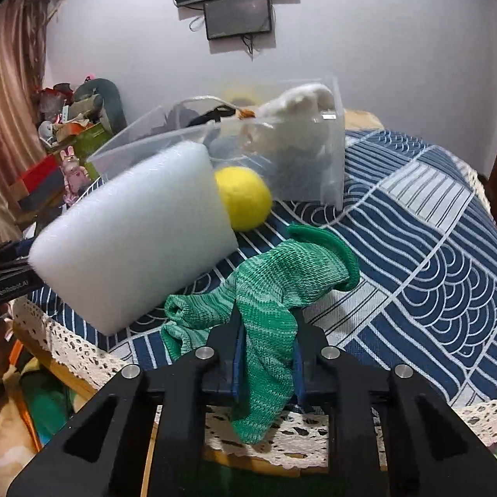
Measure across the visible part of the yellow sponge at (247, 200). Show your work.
Real size ~ 4.4 cm
Edges: (235, 166), (257, 226)
Size in the image = sqrt((257 - 235)**2 + (226 - 166)**2) = 64 px
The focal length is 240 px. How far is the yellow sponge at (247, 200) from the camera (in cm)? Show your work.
Distance = focal length * real size / size in the image = 240 * 4.4 / 64 = 16.5 cm
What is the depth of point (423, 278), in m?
0.127
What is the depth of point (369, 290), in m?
0.131
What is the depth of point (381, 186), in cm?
18.5
